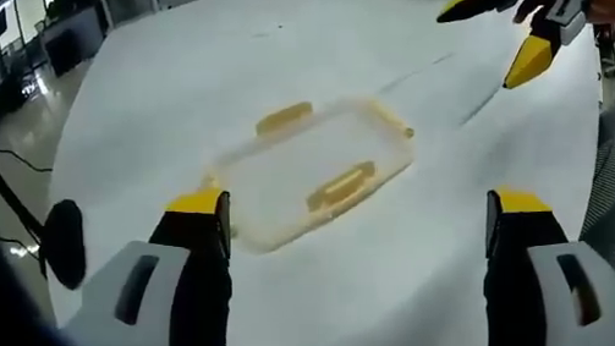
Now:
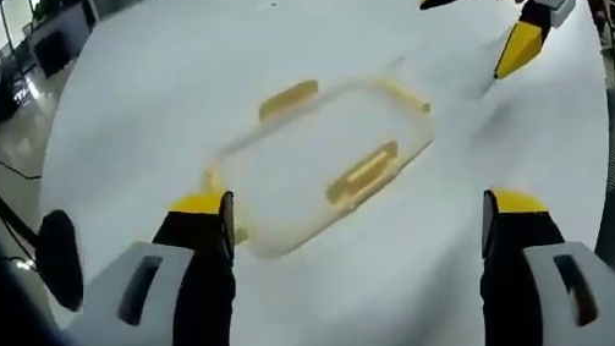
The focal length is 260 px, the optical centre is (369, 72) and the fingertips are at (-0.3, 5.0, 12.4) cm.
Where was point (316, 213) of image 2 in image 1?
[298, 219]
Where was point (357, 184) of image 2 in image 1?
[335, 195]
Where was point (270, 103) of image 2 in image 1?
[267, 121]
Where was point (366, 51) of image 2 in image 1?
[362, 76]
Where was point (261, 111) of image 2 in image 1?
[258, 128]
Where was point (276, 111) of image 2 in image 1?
[271, 130]
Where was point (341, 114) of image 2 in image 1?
[331, 134]
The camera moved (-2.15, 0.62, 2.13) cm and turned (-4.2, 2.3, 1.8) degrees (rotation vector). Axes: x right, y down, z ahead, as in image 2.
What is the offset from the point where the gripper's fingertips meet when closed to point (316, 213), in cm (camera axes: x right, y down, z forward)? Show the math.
Match in image 1: (298, 219)
Lens distortion: too large to triangulate
Estimated depth ≈ 15.5 cm
Right of the camera ≈ -3.6 cm
Down from the camera ≈ 9.5 cm
From the fingertips = (right, down, depth) - fingertips = (-3.6, 9.5, 15.5) - (-0.3, 5.0, 12.4) = (-3.3, 4.5, 3.1) cm
Between the fingers? no
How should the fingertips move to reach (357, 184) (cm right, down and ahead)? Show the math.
Match in image 1: (335, 195)
Lens distortion: too large to triangulate
Estimated depth ≈ 15.5 cm
Right of the camera ≈ -0.8 cm
Down from the camera ≈ 7.1 cm
From the fingertips = (right, down, depth) - fingertips = (-0.8, 7.1, 15.5) - (-0.3, 5.0, 12.4) = (-0.5, 2.1, 3.1) cm
Between the fingers? no
